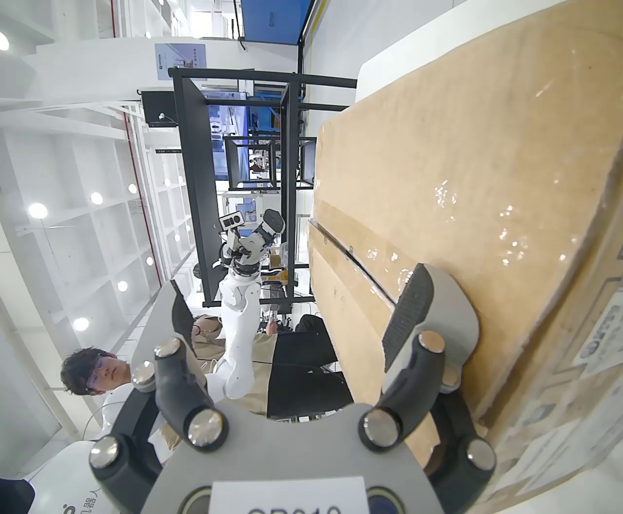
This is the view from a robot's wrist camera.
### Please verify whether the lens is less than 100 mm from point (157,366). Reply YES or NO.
YES

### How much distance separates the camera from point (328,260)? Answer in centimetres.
Point (328,260) sits about 27.7 cm away.

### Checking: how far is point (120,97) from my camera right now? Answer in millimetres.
It's 2606 mm away.

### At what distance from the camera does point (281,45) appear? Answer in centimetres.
About 268.5 cm.

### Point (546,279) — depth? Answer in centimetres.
Around 6.1 cm.

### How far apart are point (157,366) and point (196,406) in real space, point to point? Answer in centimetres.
They're about 2.0 cm apart.

